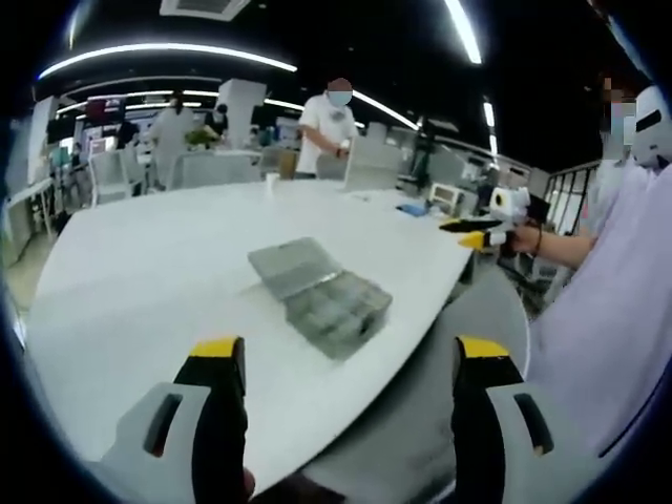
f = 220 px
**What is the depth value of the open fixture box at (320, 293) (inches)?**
14.8

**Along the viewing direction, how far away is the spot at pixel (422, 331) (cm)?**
39.2

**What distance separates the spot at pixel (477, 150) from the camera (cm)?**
464.6

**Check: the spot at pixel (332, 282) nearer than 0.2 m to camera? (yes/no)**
No

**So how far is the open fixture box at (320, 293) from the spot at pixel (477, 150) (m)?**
6.024

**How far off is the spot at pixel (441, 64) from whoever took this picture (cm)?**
252.6

